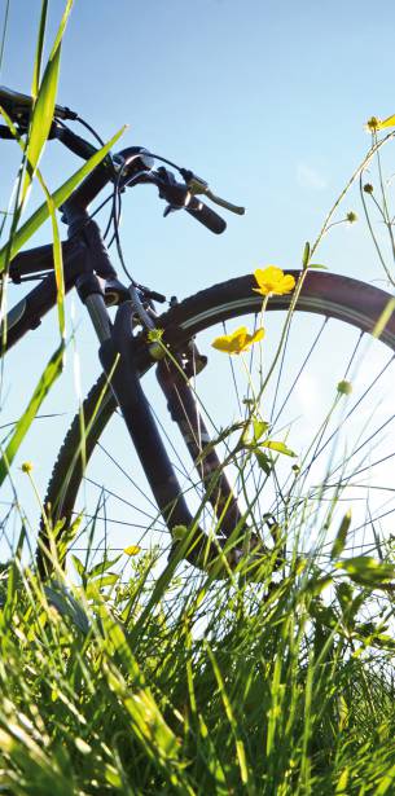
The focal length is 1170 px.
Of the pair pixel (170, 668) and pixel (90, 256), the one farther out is pixel (90, 256).
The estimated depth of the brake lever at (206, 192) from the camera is 141.9 centimetres.
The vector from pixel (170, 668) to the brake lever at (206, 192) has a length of 82.4 centimetres.
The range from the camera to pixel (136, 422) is 116.5 centimetres.
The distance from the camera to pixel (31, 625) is 73.4 centimetres.
